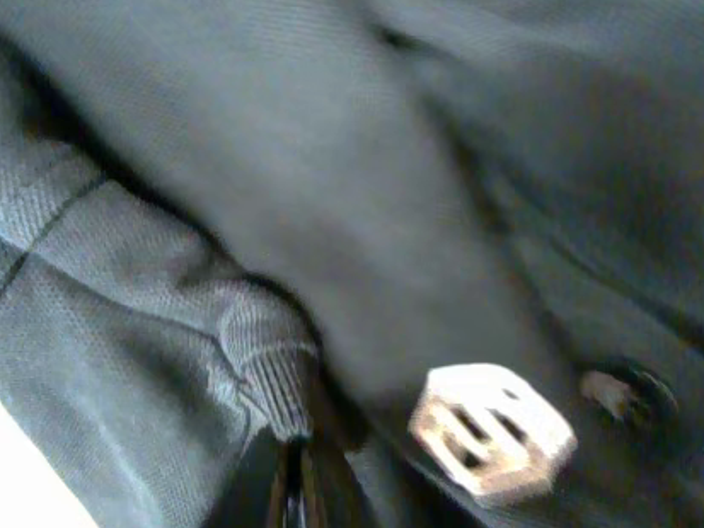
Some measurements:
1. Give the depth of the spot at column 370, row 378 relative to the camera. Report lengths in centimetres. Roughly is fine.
11 cm.
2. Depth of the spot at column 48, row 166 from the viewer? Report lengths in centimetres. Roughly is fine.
12 cm.
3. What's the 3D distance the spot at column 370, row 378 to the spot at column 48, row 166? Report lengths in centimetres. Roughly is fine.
9 cm.
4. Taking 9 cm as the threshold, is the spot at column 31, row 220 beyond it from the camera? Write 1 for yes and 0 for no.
1
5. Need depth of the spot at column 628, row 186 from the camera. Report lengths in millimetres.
105 mm.
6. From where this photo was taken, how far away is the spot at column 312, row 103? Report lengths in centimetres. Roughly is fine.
11 cm.
